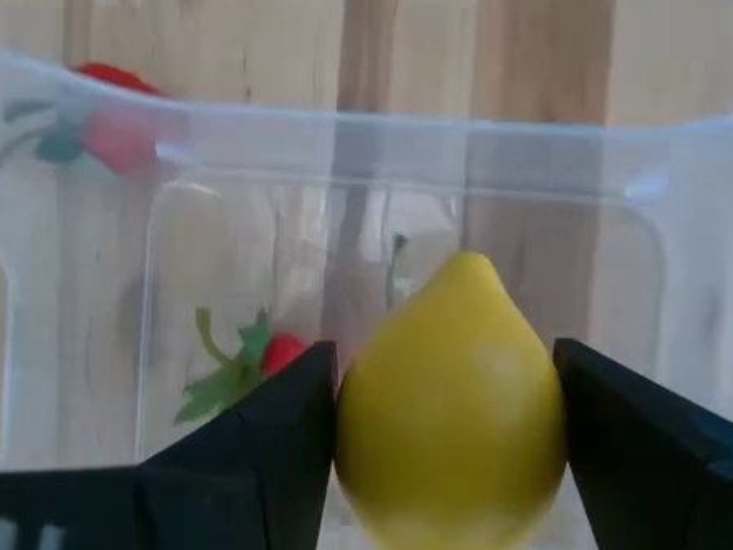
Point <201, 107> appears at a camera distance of 17.9 centimetres.
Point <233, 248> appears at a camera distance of 17.9 centimetres.
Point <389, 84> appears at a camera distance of 17.0 centimetres.
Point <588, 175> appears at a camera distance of 16.3 centimetres.
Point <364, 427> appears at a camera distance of 8.5 centimetres.
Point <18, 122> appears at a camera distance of 18.7 centimetres.
